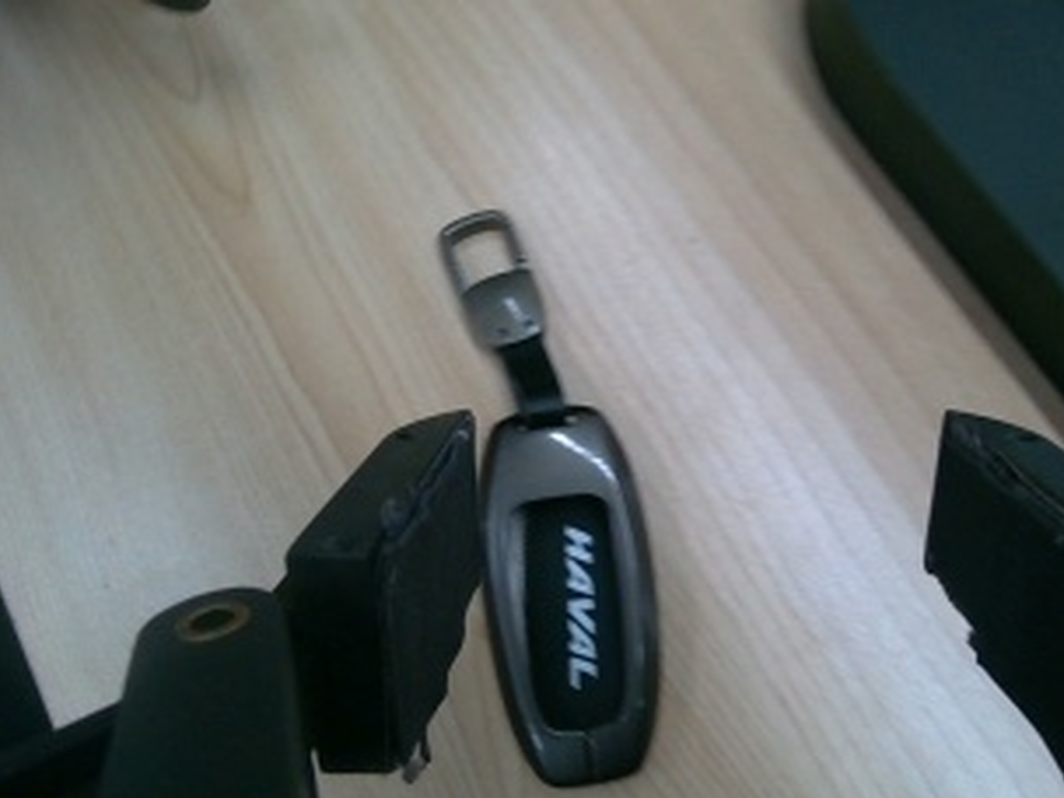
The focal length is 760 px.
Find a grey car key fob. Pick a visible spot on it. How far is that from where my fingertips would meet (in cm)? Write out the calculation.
Where the fingertips would meet: pixel (699, 463), depth ≈ 11.2 cm
Grey car key fob: pixel (572, 589), depth ≈ 18.0 cm
Ahead = object depth - fingertip depth = 18.0 - 11.2 = 6.8 cm
Right of the fingertips ≈ -2.5 cm
Down from the fingertips ≈ 3.4 cm
Total distance = sqrt(ahead^2 + right^2 + down^2) = sqrt(6.8^2 + (-2.5)^2 + 3.4^2) = 8.0 cm
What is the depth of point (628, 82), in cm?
23.3
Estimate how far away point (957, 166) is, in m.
0.199
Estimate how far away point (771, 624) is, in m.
0.193
